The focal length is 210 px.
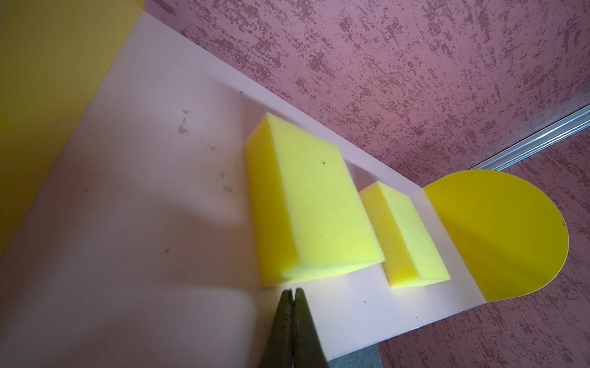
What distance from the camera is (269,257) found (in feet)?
0.318

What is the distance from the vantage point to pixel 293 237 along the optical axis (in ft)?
0.291

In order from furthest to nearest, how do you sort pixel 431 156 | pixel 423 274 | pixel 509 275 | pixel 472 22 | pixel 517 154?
pixel 517 154, pixel 431 156, pixel 509 275, pixel 472 22, pixel 423 274

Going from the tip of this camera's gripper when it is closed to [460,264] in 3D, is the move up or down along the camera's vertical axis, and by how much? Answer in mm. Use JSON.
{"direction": "down", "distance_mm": 72}

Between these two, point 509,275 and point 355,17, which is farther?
point 509,275

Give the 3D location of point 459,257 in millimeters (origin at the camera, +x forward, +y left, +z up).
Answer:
(350, -282, -119)

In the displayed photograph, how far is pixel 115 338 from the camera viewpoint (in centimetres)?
6.3

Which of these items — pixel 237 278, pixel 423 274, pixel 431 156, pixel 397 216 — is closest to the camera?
pixel 237 278

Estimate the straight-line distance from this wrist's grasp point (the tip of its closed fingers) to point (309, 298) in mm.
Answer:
23

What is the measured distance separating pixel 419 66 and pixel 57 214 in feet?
1.352

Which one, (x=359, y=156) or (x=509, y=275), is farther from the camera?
(x=509, y=275)

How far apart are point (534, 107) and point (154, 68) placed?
2.286ft

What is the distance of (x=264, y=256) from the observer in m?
0.100

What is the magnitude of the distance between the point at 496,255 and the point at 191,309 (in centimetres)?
44.2

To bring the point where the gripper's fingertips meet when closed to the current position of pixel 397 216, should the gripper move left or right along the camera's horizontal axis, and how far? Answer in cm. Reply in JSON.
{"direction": "right", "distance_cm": 9.5}

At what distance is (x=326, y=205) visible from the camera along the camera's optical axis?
114mm

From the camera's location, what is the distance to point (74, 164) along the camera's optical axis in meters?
0.077

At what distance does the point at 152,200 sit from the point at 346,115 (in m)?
0.348

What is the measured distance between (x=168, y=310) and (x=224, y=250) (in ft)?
0.095

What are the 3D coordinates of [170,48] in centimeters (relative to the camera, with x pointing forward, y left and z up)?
(13.9, 8.2, 8.5)

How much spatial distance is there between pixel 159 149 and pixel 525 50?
523 millimetres

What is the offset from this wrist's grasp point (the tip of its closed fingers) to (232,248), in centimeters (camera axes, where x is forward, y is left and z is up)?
(0.5, 2.8, 2.2)

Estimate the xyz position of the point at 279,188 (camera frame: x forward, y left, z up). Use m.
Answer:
(0.101, 0.007, -0.002)

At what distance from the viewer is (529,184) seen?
1.039ft

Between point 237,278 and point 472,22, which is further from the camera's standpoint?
point 472,22

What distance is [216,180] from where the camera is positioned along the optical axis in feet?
0.367

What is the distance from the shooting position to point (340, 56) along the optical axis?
0.289 metres
